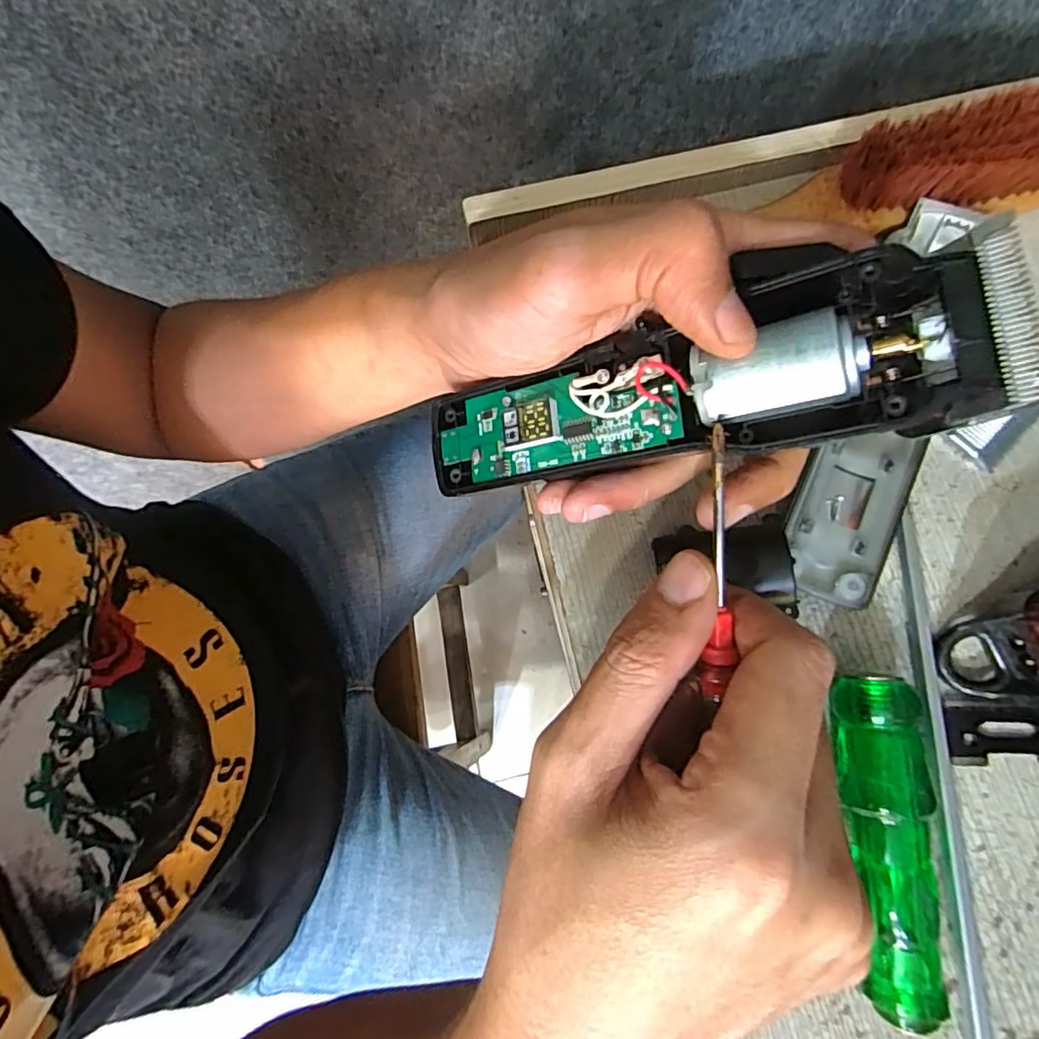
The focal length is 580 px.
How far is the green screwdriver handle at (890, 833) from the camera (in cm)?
17.6
